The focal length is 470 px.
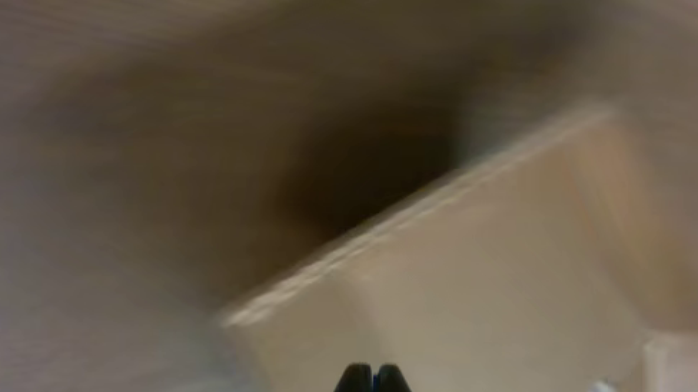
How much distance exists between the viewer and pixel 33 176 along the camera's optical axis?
0.621 feet

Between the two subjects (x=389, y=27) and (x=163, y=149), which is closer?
(x=163, y=149)

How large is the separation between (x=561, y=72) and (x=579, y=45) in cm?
2.3

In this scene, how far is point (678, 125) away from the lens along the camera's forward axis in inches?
15.23

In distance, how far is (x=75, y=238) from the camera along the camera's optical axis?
0.201 metres

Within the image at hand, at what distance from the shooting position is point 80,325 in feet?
0.687

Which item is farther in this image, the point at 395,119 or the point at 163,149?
the point at 395,119

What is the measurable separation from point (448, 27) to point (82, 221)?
204 mm

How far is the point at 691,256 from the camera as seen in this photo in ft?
1.512

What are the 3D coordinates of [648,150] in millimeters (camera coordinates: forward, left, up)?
(376, -253, 38)

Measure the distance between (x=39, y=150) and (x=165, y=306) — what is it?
8.5 centimetres

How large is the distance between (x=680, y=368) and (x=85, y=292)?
627mm

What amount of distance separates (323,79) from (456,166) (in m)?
0.102

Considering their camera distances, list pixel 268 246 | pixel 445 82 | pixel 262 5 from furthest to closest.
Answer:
1. pixel 445 82
2. pixel 268 246
3. pixel 262 5

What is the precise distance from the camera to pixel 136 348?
0.731 feet

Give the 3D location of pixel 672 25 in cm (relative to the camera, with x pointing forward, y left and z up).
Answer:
(34.9, -25.2, 13.3)

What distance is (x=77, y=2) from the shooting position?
0.183 m

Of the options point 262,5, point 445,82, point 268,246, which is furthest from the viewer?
point 445,82

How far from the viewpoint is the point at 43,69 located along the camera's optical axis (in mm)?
183

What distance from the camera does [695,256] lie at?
0.466 meters

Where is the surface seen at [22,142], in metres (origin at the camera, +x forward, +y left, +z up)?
(0.185, 0.124, 0.020)

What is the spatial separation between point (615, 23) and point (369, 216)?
0.743 ft

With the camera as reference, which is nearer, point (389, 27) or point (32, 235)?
point (32, 235)
